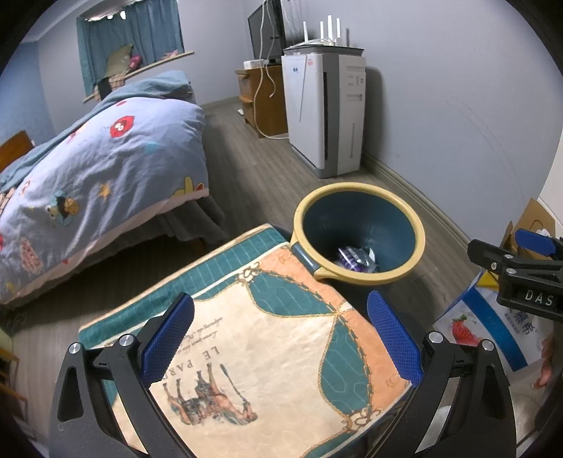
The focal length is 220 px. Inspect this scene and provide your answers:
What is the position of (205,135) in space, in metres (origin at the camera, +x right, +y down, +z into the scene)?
(-0.640, -0.813, 1.603)

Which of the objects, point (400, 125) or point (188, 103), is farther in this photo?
point (400, 125)

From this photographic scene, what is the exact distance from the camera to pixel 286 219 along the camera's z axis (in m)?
0.80

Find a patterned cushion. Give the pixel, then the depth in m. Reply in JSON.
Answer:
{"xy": [267, 345], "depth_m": 0.281}

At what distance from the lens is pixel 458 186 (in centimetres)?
54.4

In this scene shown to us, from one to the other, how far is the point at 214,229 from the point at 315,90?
632 mm

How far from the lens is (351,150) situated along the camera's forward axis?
0.91 m

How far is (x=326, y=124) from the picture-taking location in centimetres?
78.1

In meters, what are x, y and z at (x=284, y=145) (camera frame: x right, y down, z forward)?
(0.018, -0.536, 1.259)

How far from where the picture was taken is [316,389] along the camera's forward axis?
23.0 cm

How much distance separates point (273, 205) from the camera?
0.86 meters

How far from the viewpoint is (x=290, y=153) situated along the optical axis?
1.18 m

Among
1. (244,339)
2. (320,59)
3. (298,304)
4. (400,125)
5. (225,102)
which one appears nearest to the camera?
(244,339)

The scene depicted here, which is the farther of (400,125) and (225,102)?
(225,102)

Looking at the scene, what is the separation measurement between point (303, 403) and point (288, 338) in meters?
0.10

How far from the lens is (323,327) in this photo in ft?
0.96

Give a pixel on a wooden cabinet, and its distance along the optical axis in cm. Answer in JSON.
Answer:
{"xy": [260, 99], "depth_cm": 117.1}

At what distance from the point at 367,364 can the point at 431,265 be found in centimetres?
52.3

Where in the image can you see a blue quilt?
(99, 169)

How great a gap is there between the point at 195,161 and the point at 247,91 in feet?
3.68
